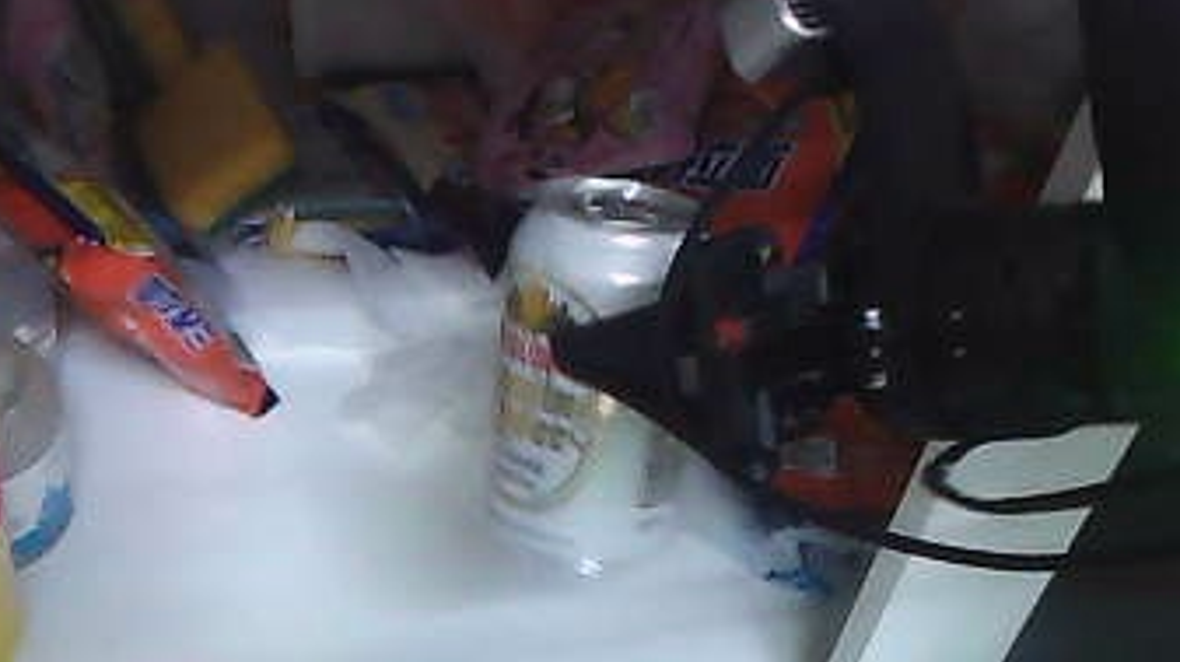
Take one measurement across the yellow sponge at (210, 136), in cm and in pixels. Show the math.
Physical size ≈ 7.6 cm
Edges: (151, 180), (261, 99)
Apparent size = √((261 - 151)² + (180 - 99)²) = 137 px
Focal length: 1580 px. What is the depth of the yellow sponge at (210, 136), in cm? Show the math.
Depth = focal length × physical size / apparent size = 1580 × 7.6 / 137 = 87.6 cm
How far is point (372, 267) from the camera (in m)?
0.87
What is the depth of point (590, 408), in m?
0.49
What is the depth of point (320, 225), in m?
0.87
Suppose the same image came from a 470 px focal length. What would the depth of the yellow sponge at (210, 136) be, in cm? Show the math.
Depth = focal length × physical size / apparent size = 470 × 7.6 / 137 = 26.1 cm
